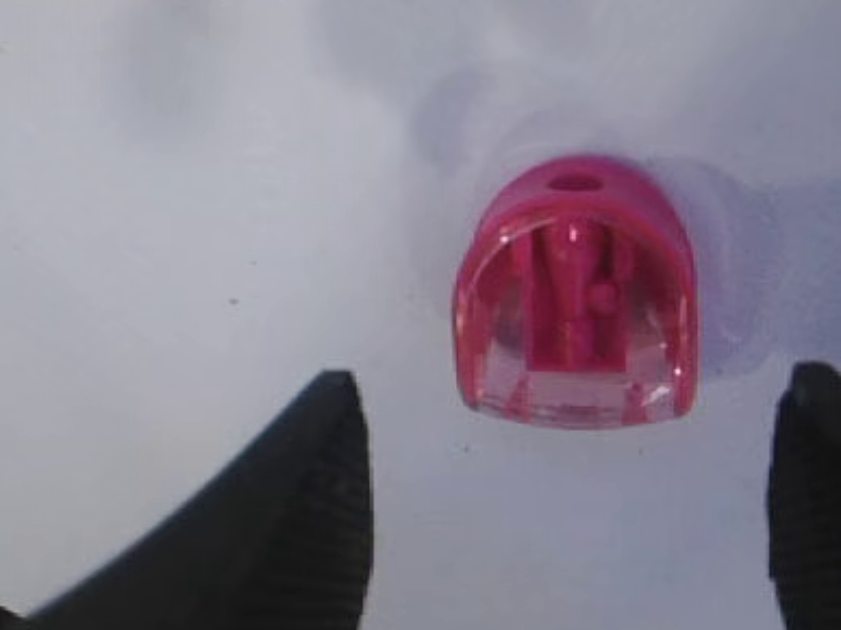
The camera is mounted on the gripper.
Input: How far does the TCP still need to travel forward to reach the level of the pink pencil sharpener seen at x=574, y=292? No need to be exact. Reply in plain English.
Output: Projected onto the approach axis, the distance from the fingertips to the pink pencil sharpener seen at x=574, y=292 comes to 3 centimeters.
